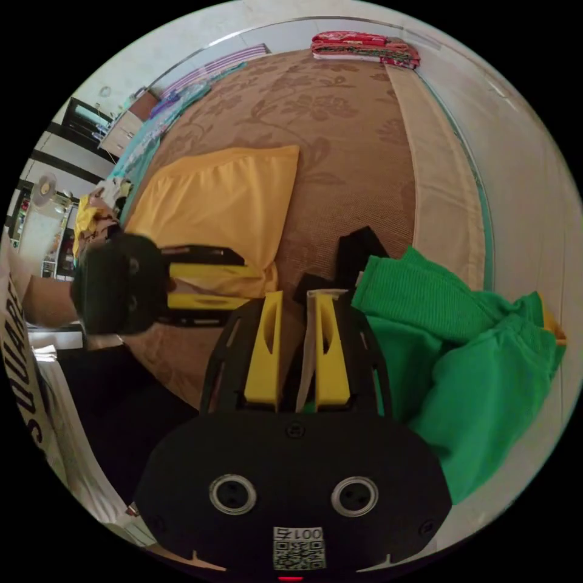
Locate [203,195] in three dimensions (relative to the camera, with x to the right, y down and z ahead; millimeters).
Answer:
(-225, -258, 351)

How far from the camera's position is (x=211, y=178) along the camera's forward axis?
352 millimetres

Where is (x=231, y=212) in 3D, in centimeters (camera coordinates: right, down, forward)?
(-12.8, -17.9, 31.9)

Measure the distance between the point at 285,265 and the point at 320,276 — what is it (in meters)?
0.06

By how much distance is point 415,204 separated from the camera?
0.22 m

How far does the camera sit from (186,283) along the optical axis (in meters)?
0.33

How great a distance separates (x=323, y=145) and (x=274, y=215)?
205mm

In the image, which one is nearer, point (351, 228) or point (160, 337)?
point (351, 228)

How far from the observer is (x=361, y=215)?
24.7cm

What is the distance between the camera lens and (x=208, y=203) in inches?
13.48

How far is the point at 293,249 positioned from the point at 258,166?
218 mm

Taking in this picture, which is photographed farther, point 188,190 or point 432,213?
point 188,190

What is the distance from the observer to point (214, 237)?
323 mm

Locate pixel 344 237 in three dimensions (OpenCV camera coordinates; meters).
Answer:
(0.079, -0.092, 0.244)

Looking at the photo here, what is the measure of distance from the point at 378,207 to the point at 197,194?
426 millimetres

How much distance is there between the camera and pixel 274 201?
295mm

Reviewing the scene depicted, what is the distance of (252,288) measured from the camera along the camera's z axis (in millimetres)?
265

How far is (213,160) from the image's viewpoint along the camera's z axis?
1.181ft

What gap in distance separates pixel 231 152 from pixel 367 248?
43.9cm

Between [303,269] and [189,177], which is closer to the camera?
[303,269]

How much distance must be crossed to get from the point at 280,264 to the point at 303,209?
10.6cm
